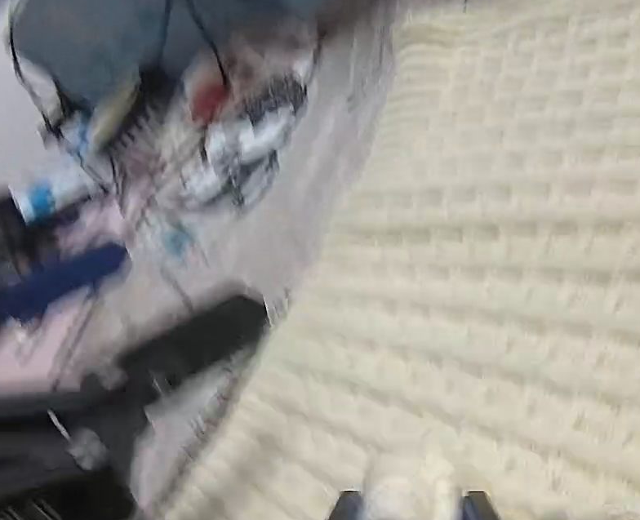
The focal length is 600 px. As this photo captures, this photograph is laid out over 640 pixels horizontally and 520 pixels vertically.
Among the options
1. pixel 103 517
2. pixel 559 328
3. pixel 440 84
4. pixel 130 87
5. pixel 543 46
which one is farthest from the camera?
pixel 130 87

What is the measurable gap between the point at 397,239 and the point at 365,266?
2.1 cm

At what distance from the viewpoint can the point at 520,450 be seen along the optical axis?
0.621ft

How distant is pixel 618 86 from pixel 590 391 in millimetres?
143

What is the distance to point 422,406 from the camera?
0.751ft

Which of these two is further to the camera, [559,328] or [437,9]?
[437,9]

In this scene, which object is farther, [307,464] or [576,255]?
[307,464]

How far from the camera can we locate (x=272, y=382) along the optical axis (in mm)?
310

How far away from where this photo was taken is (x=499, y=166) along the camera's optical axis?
10.72 inches

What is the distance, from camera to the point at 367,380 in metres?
0.258

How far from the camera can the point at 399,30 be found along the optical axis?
0.402 metres

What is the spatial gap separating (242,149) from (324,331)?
0.941ft

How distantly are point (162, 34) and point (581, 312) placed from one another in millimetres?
571

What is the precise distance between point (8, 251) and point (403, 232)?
64.2 cm

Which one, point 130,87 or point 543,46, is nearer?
point 543,46

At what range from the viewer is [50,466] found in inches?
4.62

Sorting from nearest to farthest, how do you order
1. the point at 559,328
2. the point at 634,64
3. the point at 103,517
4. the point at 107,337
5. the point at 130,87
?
the point at 103,517 → the point at 559,328 → the point at 634,64 → the point at 107,337 → the point at 130,87

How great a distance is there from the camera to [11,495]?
0.353 ft

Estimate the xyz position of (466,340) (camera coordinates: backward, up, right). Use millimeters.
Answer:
(-231, -31, 57)

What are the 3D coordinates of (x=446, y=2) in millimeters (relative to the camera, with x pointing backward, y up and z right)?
(-407, 188, 84)

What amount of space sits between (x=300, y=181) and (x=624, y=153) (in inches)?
9.74

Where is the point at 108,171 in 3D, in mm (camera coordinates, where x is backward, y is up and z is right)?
(-911, 146, -330)

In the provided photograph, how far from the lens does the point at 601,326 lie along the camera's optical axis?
0.192 m
